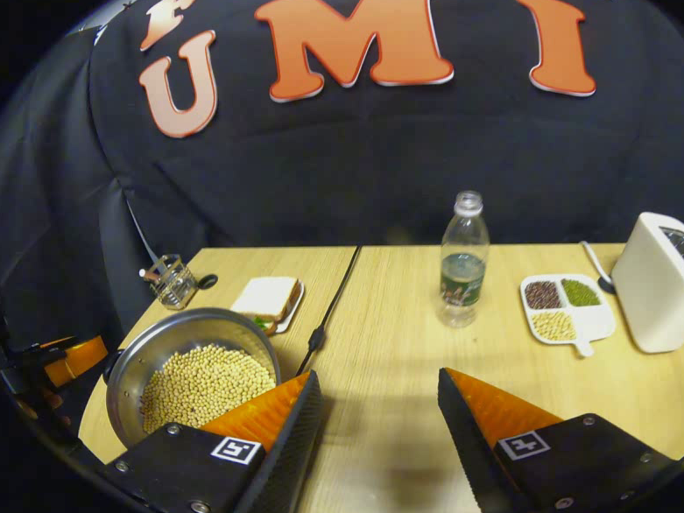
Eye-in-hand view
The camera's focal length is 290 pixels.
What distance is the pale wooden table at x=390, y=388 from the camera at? The pale wooden table at x=390, y=388 is at a depth of 338 millimeters.
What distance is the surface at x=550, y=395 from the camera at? The surface at x=550, y=395 is at a depth of 251 millimeters.
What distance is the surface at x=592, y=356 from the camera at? The surface at x=592, y=356 is at a depth of 268 millimeters.
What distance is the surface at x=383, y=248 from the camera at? The surface at x=383, y=248 is at a depth of 647 millimeters.
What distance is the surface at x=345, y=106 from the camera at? The surface at x=345, y=106 is at a depth of 508 millimeters.
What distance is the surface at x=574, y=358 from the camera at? The surface at x=574, y=358 is at a depth of 281 millimeters.
